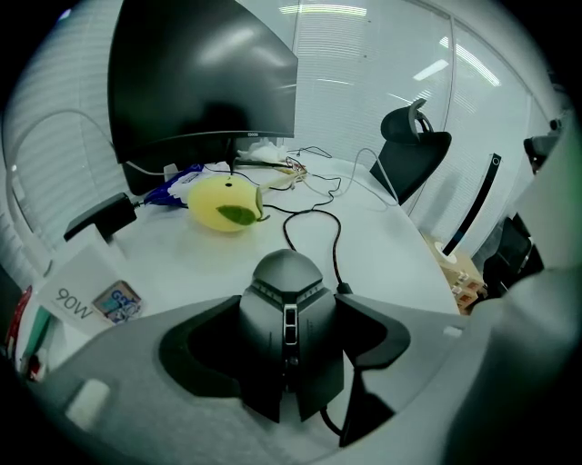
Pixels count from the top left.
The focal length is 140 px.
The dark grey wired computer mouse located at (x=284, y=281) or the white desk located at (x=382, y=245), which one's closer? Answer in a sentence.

In this photo, of the white desk located at (x=382, y=245) and the dark grey wired computer mouse located at (x=284, y=281), the one closer to the camera is the dark grey wired computer mouse.

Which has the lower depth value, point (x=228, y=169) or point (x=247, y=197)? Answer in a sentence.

Between point (x=228, y=169) and point (x=247, y=197), the one closer to the camera is point (x=247, y=197).

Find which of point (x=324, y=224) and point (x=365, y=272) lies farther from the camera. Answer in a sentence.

From the camera's viewpoint, the farther of point (x=324, y=224) and point (x=365, y=272) is point (x=324, y=224).

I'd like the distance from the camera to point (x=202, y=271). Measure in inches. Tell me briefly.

The camera is separated from point (x=202, y=271) by 5 inches.

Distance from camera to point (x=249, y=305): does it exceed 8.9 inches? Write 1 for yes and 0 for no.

0

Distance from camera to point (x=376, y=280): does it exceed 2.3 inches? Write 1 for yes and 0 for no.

1

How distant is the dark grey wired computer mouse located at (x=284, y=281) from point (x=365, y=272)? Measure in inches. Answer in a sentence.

A string stretched from point (x=365, y=272) to the dark grey wired computer mouse located at (x=284, y=281) would measure 4 inches.

